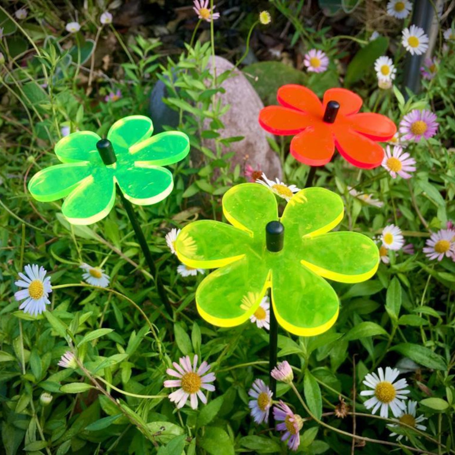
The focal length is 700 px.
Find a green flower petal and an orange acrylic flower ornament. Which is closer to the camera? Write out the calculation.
Green flower petal: at (341, 255), depth ≈ 35.8 cm
Orange acrylic flower ornament: at (327, 126), depth ≈ 43.8 cm
Comparison: 35.8 < 43.8
Closer to the camera: green flower petal
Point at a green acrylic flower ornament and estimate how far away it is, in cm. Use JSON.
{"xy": [279, 265], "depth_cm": 35.4}
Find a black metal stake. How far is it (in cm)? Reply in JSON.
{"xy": [272, 246], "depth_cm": 34.0}
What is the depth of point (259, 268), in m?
0.35
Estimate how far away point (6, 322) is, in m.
0.45
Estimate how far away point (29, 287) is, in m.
0.40
